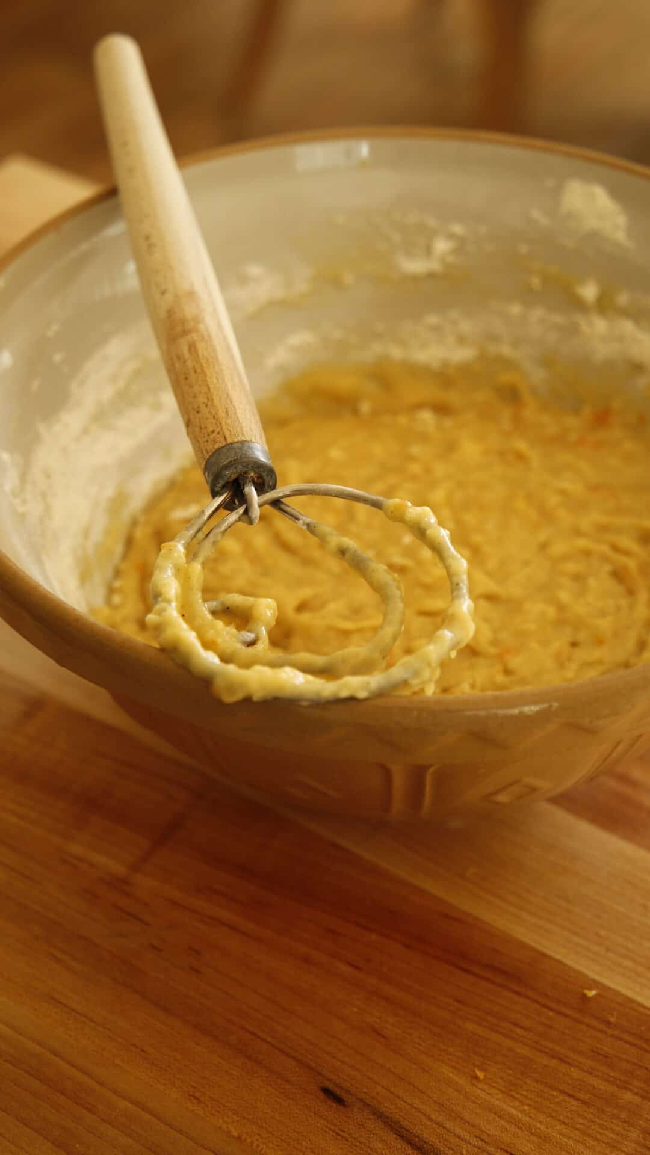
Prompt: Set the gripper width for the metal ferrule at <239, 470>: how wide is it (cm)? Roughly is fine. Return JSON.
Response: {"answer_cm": 2}

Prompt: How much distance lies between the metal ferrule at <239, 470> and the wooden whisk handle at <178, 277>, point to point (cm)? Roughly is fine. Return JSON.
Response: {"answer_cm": 10}

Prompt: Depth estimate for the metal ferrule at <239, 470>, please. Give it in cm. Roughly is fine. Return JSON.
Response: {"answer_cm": 50}

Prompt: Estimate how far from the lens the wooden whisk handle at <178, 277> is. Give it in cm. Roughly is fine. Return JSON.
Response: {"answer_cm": 56}

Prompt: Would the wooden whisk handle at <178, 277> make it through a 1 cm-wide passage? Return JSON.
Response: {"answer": false}

